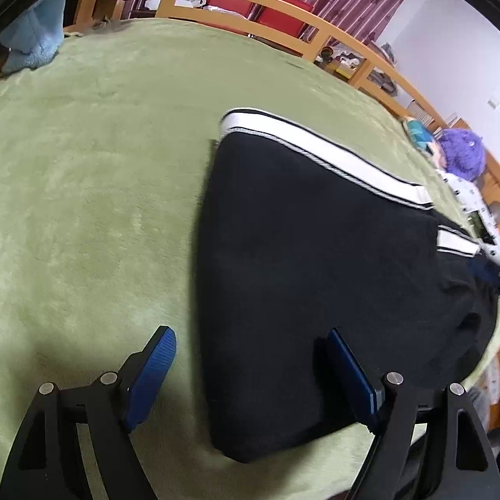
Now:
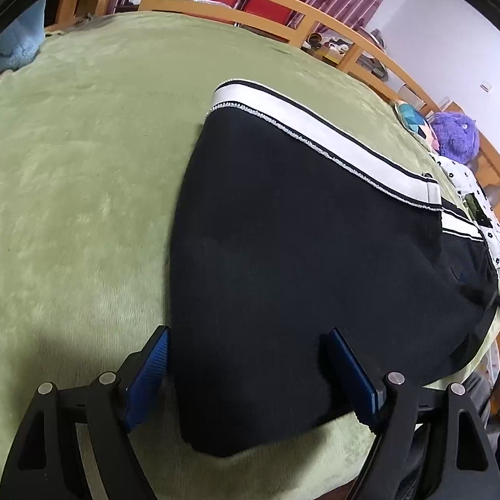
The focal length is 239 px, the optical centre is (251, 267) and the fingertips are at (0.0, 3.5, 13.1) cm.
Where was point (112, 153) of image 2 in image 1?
[142, 166]
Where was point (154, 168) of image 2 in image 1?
[184, 184]
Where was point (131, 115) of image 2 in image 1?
[159, 128]
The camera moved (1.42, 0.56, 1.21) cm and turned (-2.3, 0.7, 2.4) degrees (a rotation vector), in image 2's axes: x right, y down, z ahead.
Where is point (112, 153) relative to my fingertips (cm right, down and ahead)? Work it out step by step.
Same point in image 1: (142, 166)
Lens distortion: too large to triangulate
Depth by eye ≈ 14.2 cm
Right of the camera ≈ -10.4 cm
Down from the camera ≈ -8.6 cm
From the fingertips = (right, down, depth) - fingertips = (-10.4, -8.6, 14.2) - (0.0, 3.5, 13.1) = (-10.4, -12.1, 1.1) cm
Between the fingers? no
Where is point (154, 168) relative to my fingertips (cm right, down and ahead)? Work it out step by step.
Same point in image 1: (184, 184)
Lens distortion: too large to triangulate
Depth by eye ≈ 15.0 cm
Right of the camera ≈ -6.9 cm
Down from the camera ≈ -7.0 cm
From the fingertips = (right, down, depth) - fingertips = (-6.9, -7.0, 15.0) - (0.0, 3.5, 13.1) = (-6.9, -10.5, 1.9) cm
Between the fingers? no
